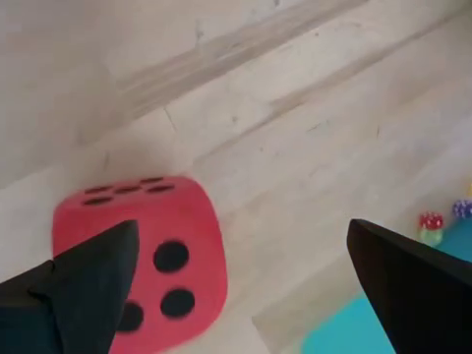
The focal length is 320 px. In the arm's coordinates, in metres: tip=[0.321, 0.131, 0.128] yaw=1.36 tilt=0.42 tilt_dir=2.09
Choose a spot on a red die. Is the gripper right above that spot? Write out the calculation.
Red die: at (176, 299)
Going straight down, the gripper lands at: (197, 206)
Error right in the picture ≈ -0.013 m
Error up in the picture ≈ -0.046 m
Picture right, in the arm's axes = (cos(yaw), sin(yaw)) = (cos(1.36), sin(1.36)) = (0.209, 0.978)
Picture up, in the arm's axes = (-sin(yaw), cos(yaw)) = (-0.978, 0.209)
Move = error right · picture right + error up · picture up = -0.013 · (0.209, 0.978) + (-0.046) · (-0.978, 0.209) = (0.042, -0.022) m
Goal = tip + move = (0.321, 0.131) + (0.042, -0.022) = (0.363, 0.109) m
Length of the move = √(0.042² + (-0.022)²) = 0.047 m
Lined up (within 0.02 m)? 0.047 ≥ 0.02, so no
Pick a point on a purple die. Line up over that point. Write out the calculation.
Purple die: at (464, 209)
Going straight down, the gripper lands at: (197, 206)
Error right in the picture ≈ 0.301 m
Error up in the picture ≈ -0.032 m
Picture right, in the arm's axes = (cos(yaw), sin(yaw)) = (cos(1.36), sin(1.36)) = (0.209, 0.978)
Picture up, in the arm's axes = (-sin(yaw), cos(yaw)) = (-0.978, 0.209)
Move = error right · picture right + error up · picture up = 0.301 · (0.209, 0.978) + (-0.032) · (-0.978, 0.209) = (0.094, 0.288) m
Goal = tip + move = (0.321, 0.131) + (0.094, 0.288) = (0.415, 0.419) m
Length of the move = √(0.094² + 0.288²) = 0.303 m
Lined up to begin with (within 0.02 m)? 0.303 ≥ 0.02, so no
